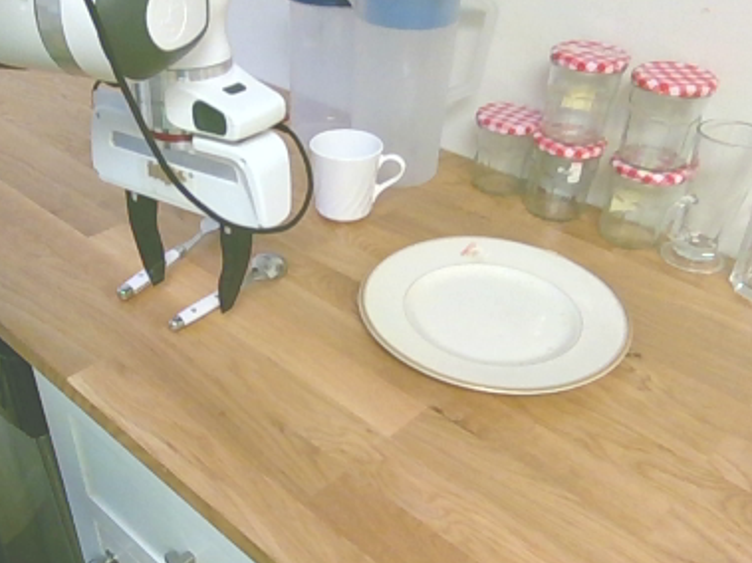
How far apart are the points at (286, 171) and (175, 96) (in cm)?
10.3
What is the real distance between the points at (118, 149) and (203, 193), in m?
0.097
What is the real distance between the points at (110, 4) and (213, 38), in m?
0.128
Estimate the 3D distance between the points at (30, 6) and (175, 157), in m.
0.184
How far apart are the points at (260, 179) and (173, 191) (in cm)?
10.2
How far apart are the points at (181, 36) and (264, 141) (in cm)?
11.3
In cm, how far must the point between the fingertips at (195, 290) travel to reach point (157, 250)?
5.1
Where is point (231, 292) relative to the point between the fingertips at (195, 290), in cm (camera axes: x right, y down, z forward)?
3.8, 0.5, -3.9
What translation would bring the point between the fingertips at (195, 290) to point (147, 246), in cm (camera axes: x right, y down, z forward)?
-4.4, -4.0, -0.9
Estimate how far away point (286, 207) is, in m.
0.641
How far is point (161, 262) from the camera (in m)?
0.752
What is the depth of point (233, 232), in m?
0.663
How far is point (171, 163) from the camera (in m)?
0.655
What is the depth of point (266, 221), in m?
0.627
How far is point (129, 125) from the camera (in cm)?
66.2
